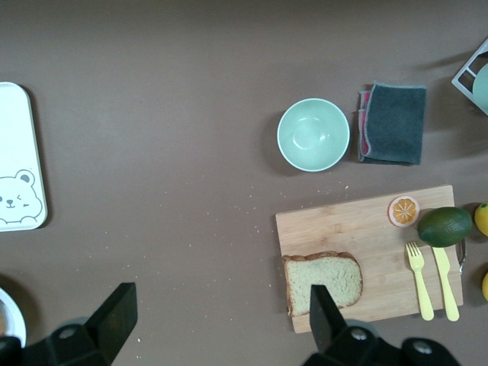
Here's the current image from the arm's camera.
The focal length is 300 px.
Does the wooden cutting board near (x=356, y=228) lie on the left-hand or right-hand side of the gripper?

right

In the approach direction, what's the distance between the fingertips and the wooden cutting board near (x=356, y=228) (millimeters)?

375

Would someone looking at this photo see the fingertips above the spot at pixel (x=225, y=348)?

yes

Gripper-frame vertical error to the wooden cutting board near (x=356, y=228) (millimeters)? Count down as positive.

66

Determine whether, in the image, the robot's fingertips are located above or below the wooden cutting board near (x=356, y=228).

below

